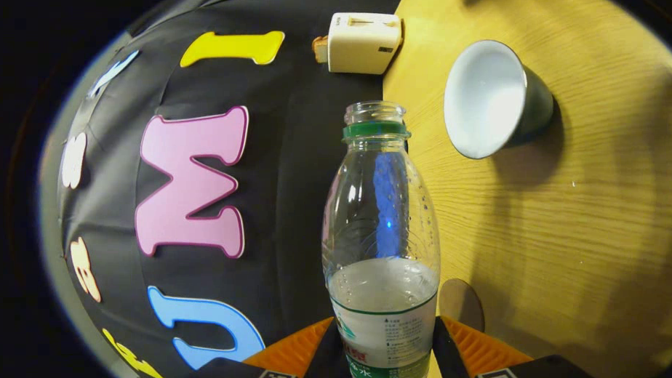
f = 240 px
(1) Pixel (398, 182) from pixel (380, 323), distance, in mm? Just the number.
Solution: 70
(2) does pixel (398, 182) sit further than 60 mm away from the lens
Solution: yep
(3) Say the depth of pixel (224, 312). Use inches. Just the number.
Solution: 17.2
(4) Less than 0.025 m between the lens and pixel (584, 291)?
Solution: nope
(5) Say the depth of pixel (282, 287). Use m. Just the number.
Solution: 0.484
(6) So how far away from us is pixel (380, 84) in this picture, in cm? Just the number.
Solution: 59.3
